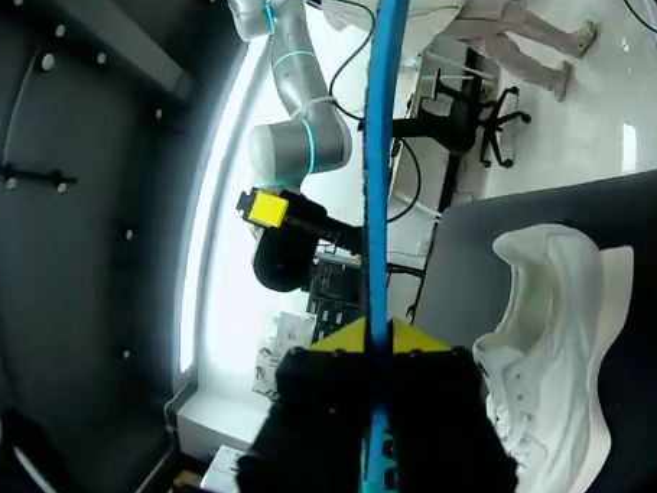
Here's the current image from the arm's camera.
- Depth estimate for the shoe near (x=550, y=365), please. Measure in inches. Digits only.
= 6.1
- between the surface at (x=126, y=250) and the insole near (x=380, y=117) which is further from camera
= surface at (x=126, y=250)
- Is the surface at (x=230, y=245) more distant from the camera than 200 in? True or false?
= False.
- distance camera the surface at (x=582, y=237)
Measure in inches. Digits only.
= 7.1
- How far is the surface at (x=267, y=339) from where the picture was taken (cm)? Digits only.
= 343.9
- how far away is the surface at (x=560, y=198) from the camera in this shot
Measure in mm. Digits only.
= 282
